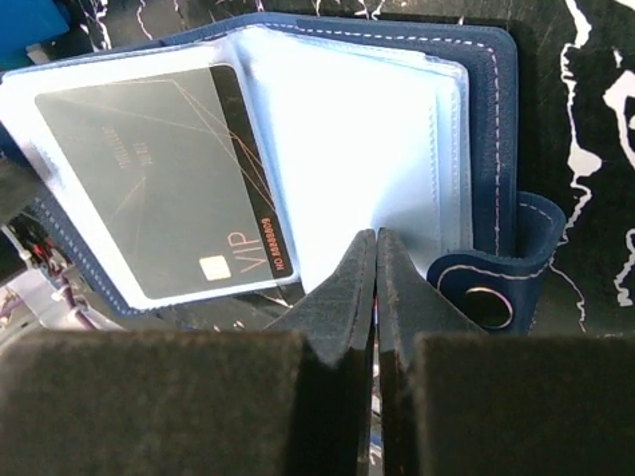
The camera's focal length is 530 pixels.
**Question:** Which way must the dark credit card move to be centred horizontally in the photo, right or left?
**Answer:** right

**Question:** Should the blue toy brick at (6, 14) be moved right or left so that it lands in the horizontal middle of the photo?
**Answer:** right

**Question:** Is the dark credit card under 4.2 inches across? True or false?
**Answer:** true

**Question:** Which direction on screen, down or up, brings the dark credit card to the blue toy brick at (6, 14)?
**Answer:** up

